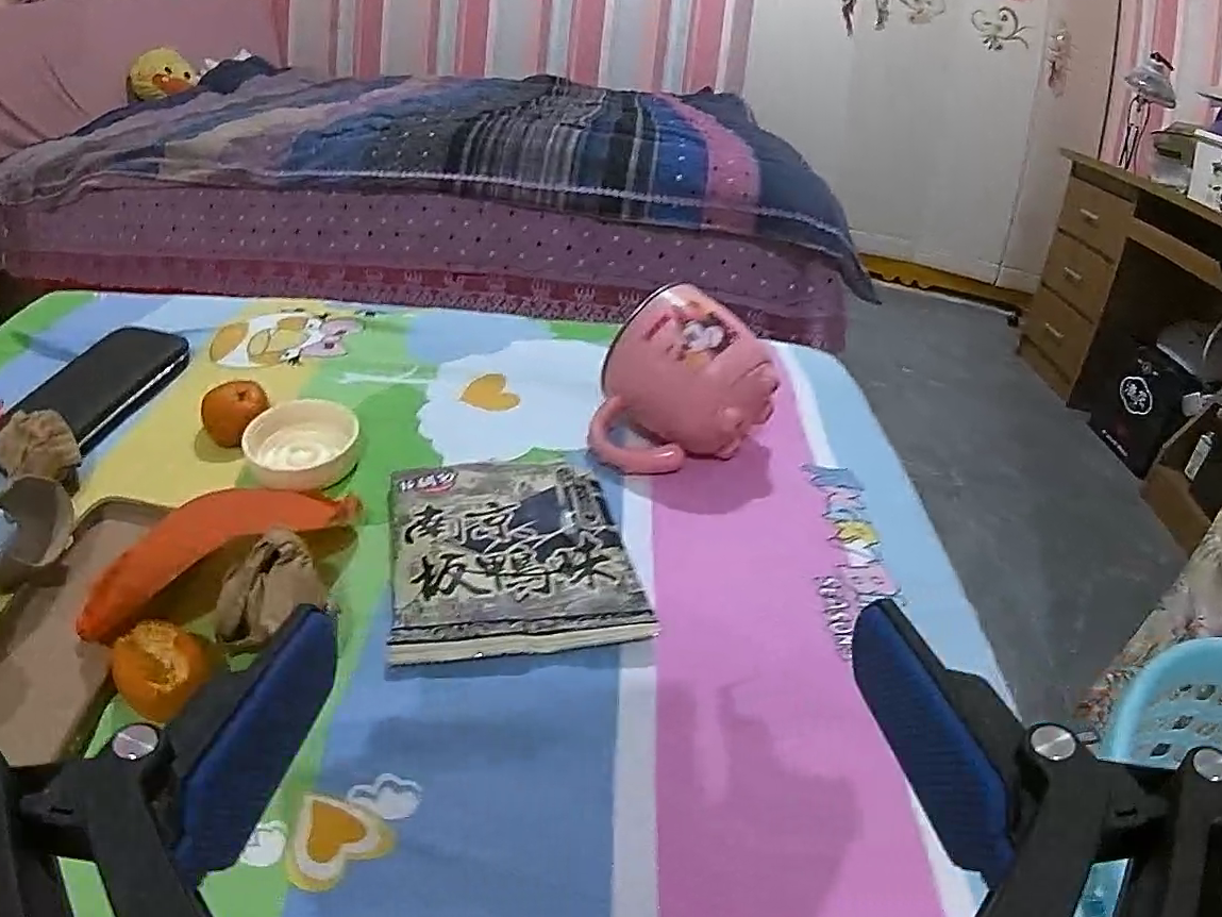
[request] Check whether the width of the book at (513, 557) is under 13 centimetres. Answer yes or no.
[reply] Yes.
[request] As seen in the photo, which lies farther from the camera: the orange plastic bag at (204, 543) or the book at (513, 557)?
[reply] The book, I'd say.
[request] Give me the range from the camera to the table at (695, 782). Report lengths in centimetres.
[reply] Roughly 19.0 centimetres from the viewpoint.
